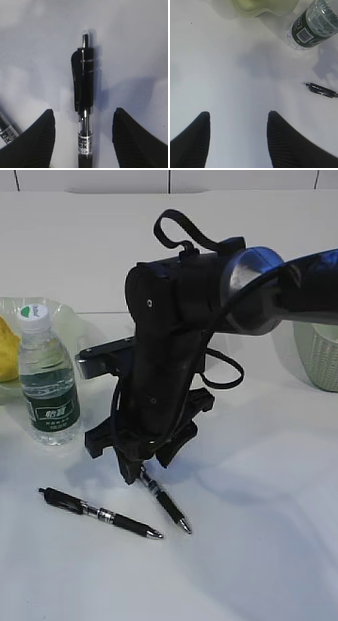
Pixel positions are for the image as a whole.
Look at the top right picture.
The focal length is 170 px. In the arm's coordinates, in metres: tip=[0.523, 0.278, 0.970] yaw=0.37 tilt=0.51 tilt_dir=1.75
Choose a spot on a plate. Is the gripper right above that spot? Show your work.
Plate: pixel (264, 6)
Where the gripper would land: (225, 109)
Gap right in the image ≈ 0.068 m
Gap up in the image ≈ 0.192 m
Image right, in the arm's axes = (cos(yaw), sin(yaw)) = (cos(0.37), sin(0.37)) = (0.932, 0.362)
Image up, in the arm's axes = (-sin(yaw), cos(yaw)) = (-0.362, 0.932)
Move = gap right × image right + gap up × image up = 0.068 × (0.932, 0.362) + 0.192 × (-0.362, 0.932) = (-0.006, 0.204) m
New position = tip + move = (0.523, 0.278) + (-0.006, 0.204) = (0.517, 0.482) m
Distance to move = √((-0.006)² + 0.204²) = 0.204 m
Lined up (within 0.02 m)? 0.204 ≥ 0.02, so no
